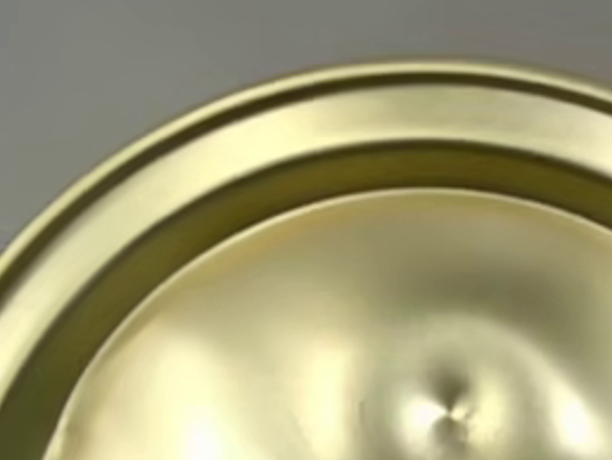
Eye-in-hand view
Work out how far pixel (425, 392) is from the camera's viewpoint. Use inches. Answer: 6.0in
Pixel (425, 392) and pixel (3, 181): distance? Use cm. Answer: 25.4cm
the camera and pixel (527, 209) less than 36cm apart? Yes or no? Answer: yes
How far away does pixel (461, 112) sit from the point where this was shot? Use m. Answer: 0.155m
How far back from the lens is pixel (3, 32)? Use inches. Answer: 12.2in
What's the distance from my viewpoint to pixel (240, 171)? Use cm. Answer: 16.1cm
